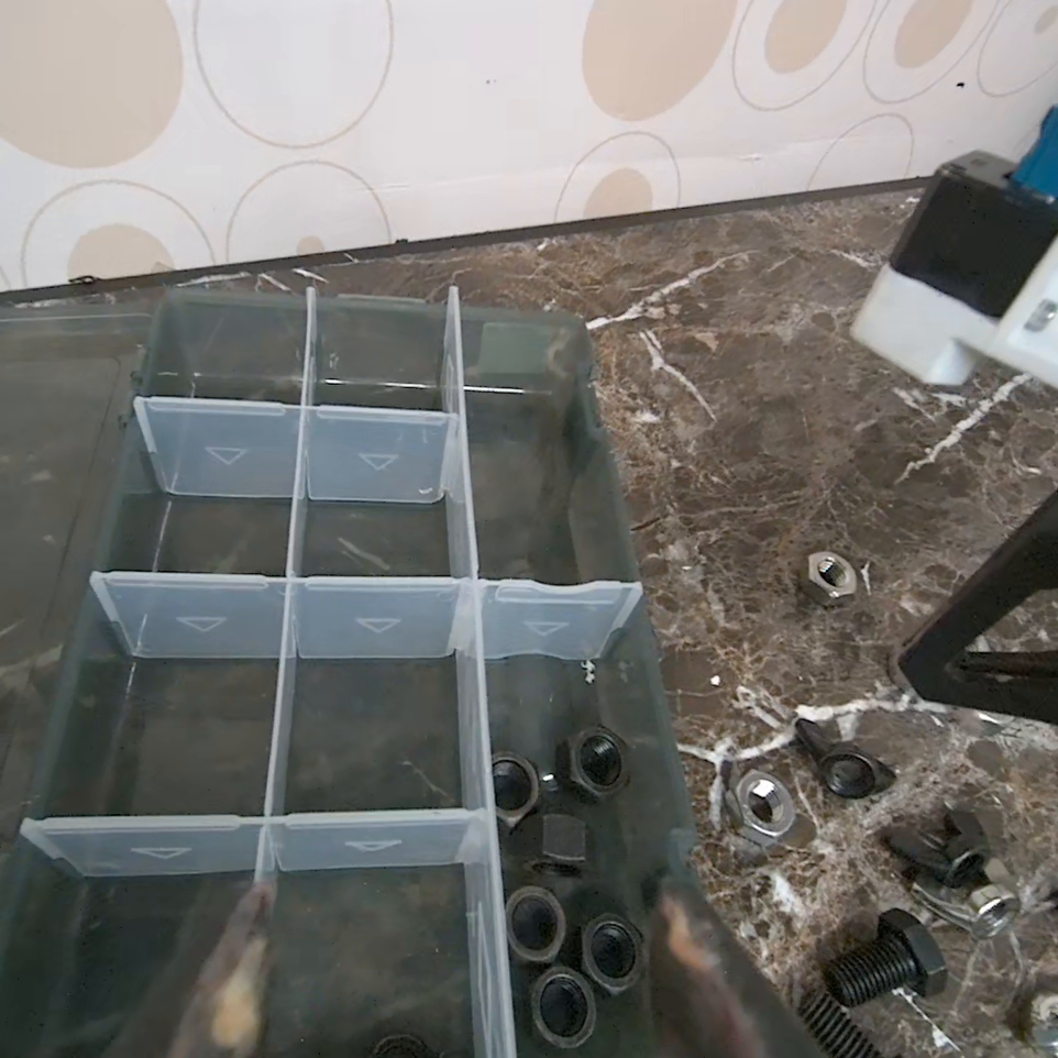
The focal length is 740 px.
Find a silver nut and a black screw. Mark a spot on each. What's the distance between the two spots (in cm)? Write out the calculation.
Silver nut: pixel (1057, 1023), depth ≈ 24.5 cm
Black screw: pixel (903, 959), depth ≈ 24.1 cm
Offset across the image ≈ 5.8 cm
Depth offset = 24.5 − 24.1 = 0.4 cm
Distance = √(offset across the image² + depth offset²) = √(5.8² + 0.4²) = 5.8 cm
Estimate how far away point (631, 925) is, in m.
0.24
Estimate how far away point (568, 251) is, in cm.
47.2
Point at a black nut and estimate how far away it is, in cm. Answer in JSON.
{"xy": [595, 752], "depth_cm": 27.4}
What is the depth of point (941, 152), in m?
0.62
